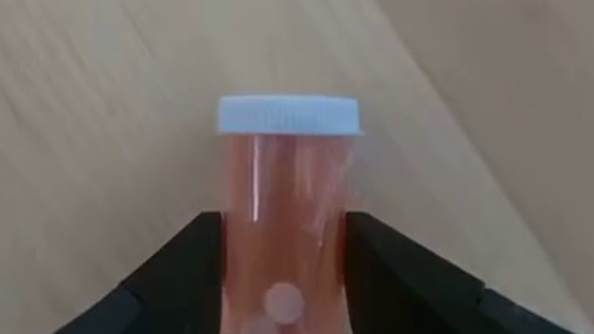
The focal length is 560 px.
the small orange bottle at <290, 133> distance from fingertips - 2.6 cm
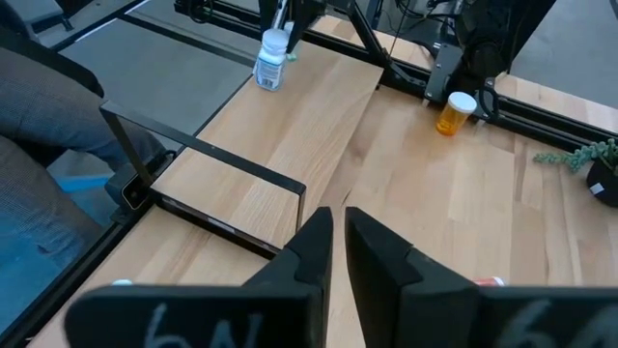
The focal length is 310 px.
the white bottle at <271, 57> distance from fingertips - 41.0 cm
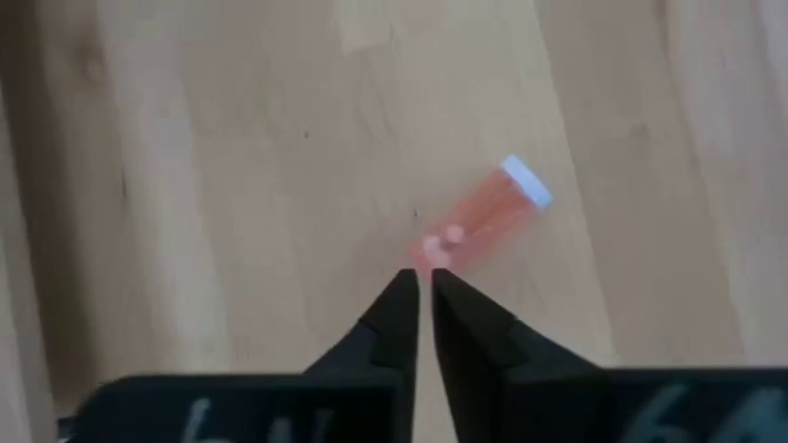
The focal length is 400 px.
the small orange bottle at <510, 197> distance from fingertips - 9.0 cm
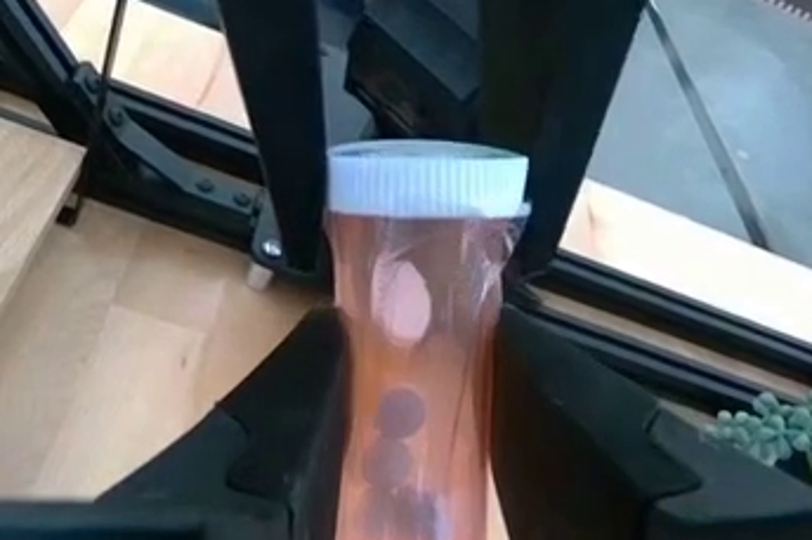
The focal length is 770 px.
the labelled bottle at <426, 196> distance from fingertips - 3.1 cm
